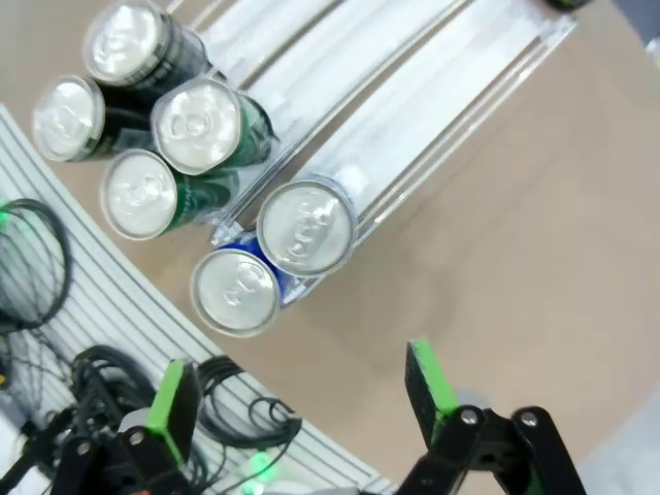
1. Which one is less deep in the scene, point (438, 133) or point (18, 255)? Tell me briefly.
Measured from the camera, the closer of point (438, 133) and point (18, 255) is point (438, 133).
2. Distance of point (438, 133) relative to point (240, 223)? No need to be exact. Tell me briefly.
The straight-line distance between point (240, 223) and point (438, 133) is 19 centimeters.
3. Depth check: which is nearer the camera, point (283, 447) or point (527, 32)? Tell me briefly.
For point (283, 447) versus point (527, 32), closer to the camera is point (527, 32).
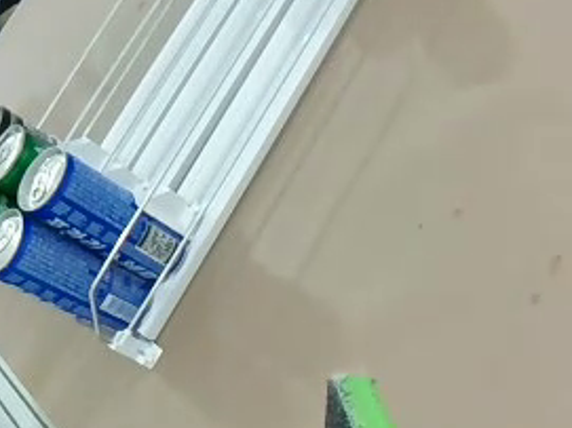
4. Which one is less deep in the scene, point (186, 319) or point (435, 315)? Tell me briefly.
Measured from the camera, the closer of point (186, 319) and point (435, 315) is point (435, 315).
5. Distance of point (201, 304) relative to point (326, 26)? No need to be exact. Tell me briefly.
The straight-line distance between point (326, 26) and point (201, 304) is 25 centimeters.
6. Depth check: which is nearer the camera, point (435, 72) or point (326, 26)? Tell me briefly.
For point (435, 72) versus point (326, 26), closer to the camera is point (435, 72).
